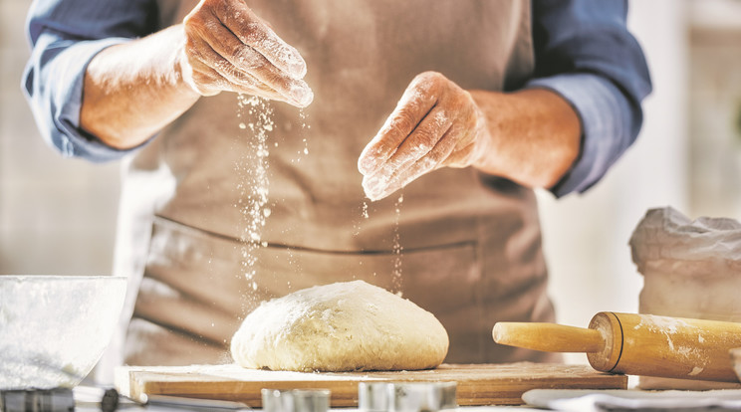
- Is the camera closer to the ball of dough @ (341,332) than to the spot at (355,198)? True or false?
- true
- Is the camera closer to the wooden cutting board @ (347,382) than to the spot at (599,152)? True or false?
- true
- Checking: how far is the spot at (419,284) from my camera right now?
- around 123.3cm
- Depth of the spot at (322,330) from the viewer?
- around 104.5cm
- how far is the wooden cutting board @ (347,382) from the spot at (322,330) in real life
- around 8.3cm
